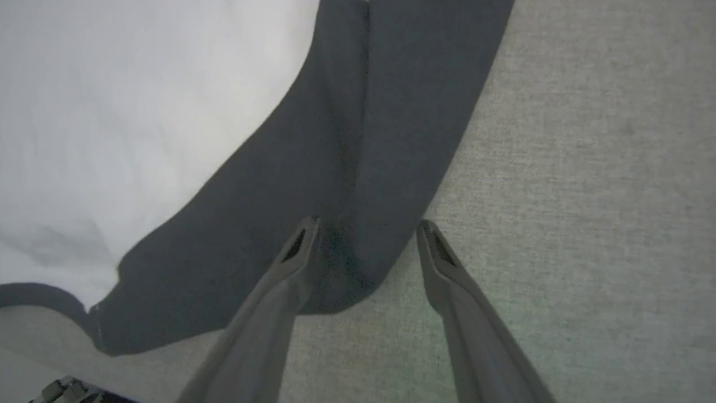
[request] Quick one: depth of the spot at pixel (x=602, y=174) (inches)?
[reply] 4.4 inches.
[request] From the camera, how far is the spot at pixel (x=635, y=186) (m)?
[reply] 0.108 metres.
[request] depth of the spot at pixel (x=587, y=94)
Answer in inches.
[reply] 4.5 inches.
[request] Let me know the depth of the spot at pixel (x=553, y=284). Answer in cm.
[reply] 10.8 centimetres.
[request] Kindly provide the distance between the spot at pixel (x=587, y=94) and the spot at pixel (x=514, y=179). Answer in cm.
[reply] 4.7 centimetres.
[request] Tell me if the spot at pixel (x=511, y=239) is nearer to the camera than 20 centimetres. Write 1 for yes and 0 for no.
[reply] 1
